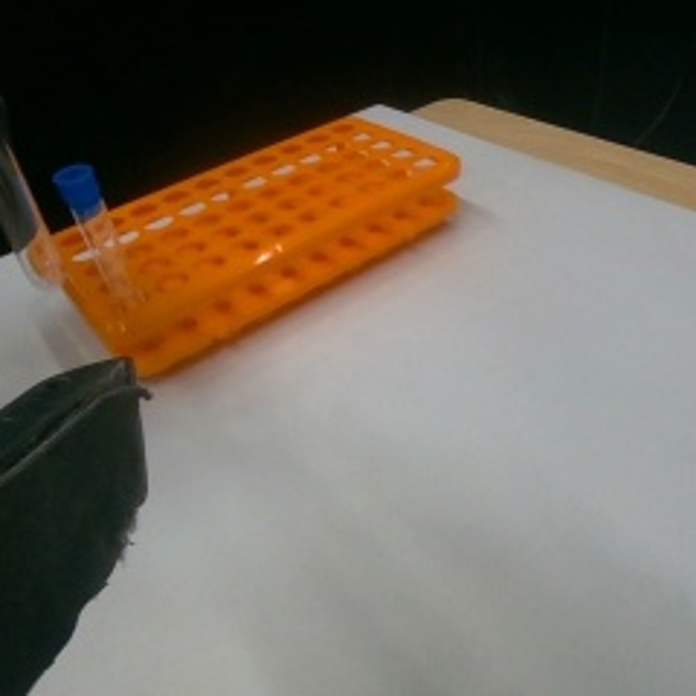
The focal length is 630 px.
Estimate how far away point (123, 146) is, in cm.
103.1
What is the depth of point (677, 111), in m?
1.428
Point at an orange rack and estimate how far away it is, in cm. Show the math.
Pixel: (265, 227)
Endpoints: (83, 315), (449, 154)
Span in the image = sqrt((449 - 83)**2 + (315 - 154)**2) = 400 px
True span ~ 23.9 cm
Distance from the camera = focal length * true span / span in the image = 630 * 23.9 / 400 = 37.6 cm
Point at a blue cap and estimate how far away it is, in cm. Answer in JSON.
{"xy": [76, 181], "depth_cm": 27.0}
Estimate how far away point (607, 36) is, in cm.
138.2
